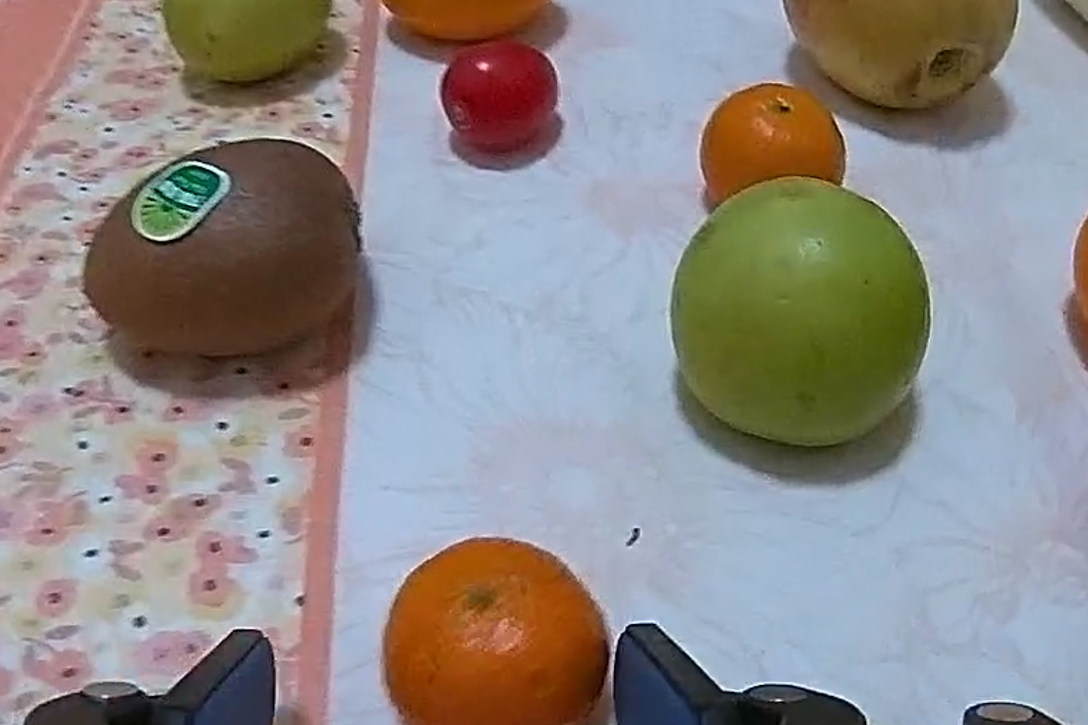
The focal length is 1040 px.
Can the hand, opened 4.2 centimetres, get around the kiwi?
A. No B. Yes
-> A
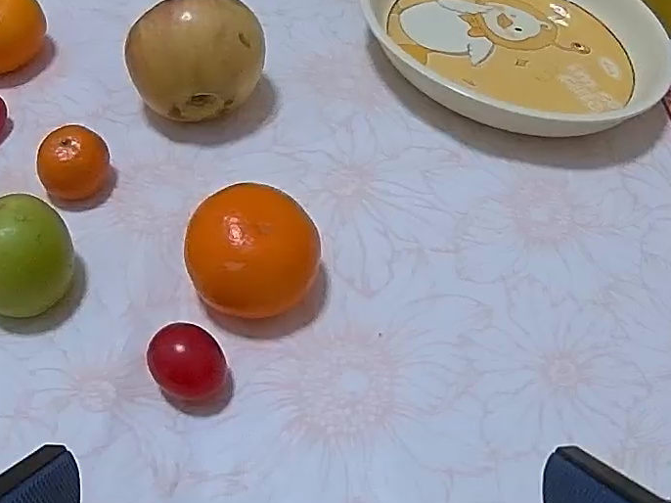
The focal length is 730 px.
Can the hand, opened 2 centimetres, get around the large orange @ (254, 246)?
A. Yes B. No
-> B
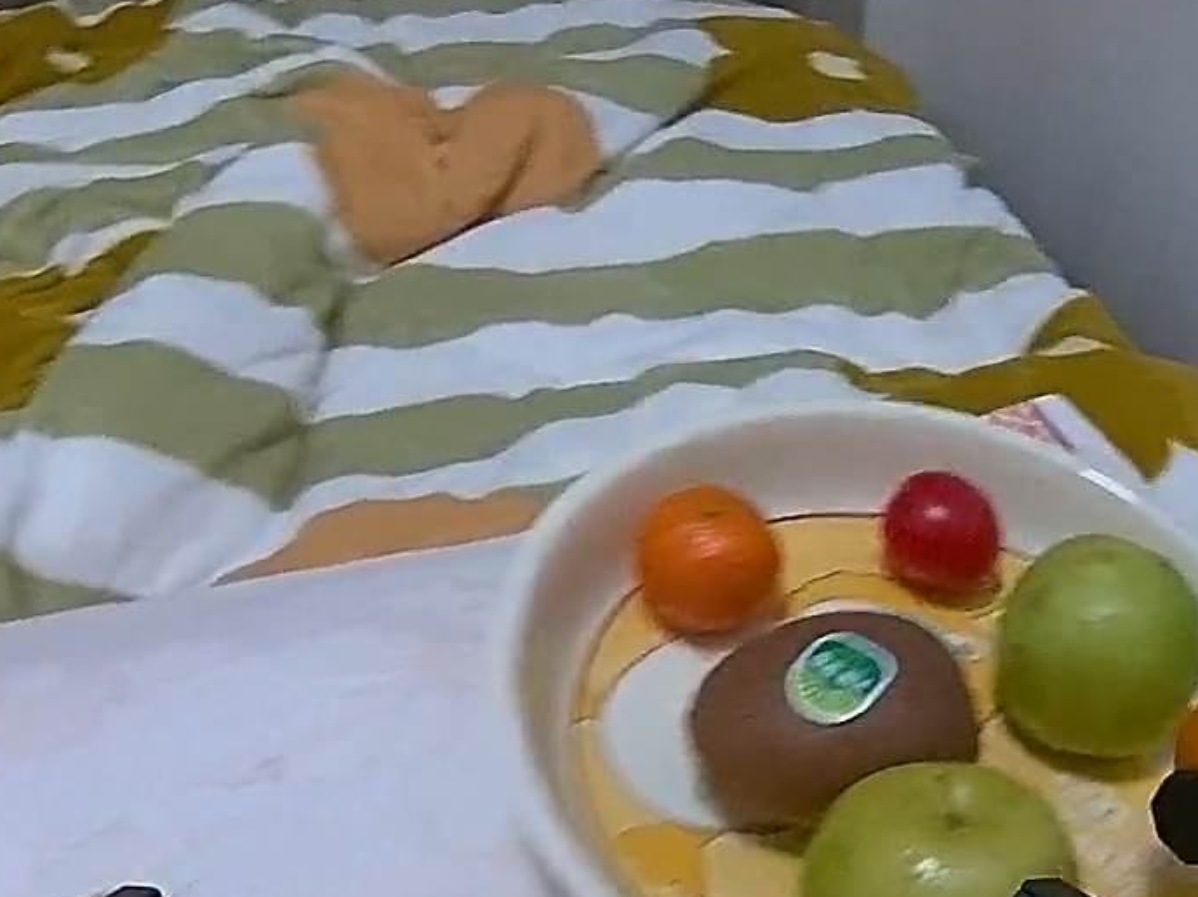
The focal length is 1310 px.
Can the hand, opened 8 centimetres, get around the orange @ (710, 564)?
A. Yes B. No
-> A
